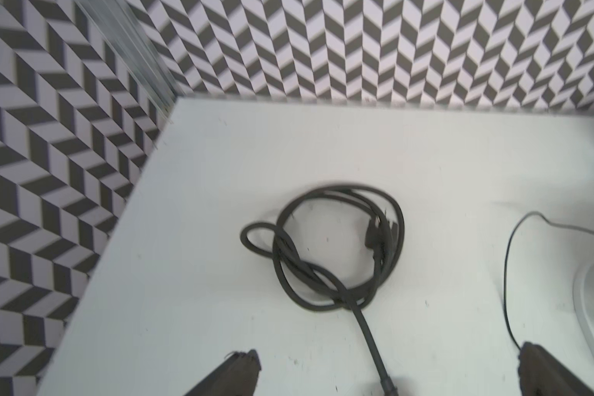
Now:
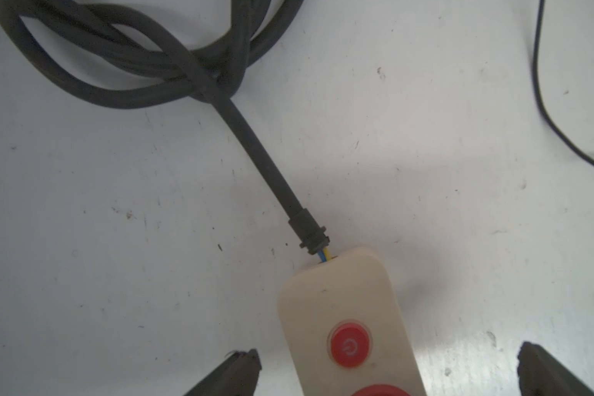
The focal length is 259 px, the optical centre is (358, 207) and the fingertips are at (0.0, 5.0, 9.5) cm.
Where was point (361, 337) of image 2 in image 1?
out of view
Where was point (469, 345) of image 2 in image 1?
out of view
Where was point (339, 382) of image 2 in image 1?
out of view
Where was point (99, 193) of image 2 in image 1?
[284, 347]
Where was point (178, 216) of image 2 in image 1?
[319, 366]
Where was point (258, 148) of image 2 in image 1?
[370, 336]
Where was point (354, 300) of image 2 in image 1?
out of view
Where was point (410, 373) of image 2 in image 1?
out of view
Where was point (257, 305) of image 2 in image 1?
out of view
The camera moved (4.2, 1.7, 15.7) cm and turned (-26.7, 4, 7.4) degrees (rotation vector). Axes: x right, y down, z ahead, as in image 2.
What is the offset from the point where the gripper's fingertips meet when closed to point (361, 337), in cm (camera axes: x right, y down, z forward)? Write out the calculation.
In image 1: out of view, so can't triangulate
Estimated depth: about 10.6 cm
Right of the camera: about 0.1 cm
Down from the camera: about 5.0 cm
Offset = (right, down, depth) - fingertips = (0.1, 5.0, 10.6) - (0.0, 5.0, 9.5) = (0.1, 0.0, 1.1) cm
Is that point where the fingertips would close? maybe
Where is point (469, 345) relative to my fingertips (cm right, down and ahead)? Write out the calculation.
In image 1: out of view, so can't triangulate
Estimated depth: about 13.0 cm
Right of the camera: about 5.5 cm
Down from the camera: about 6.4 cm
Offset = (right, down, depth) - fingertips = (5.5, 6.4, 13.0) - (0.0, 5.0, 9.5) = (5.5, 1.4, 3.5) cm
Is that point where the fingertips would close? no
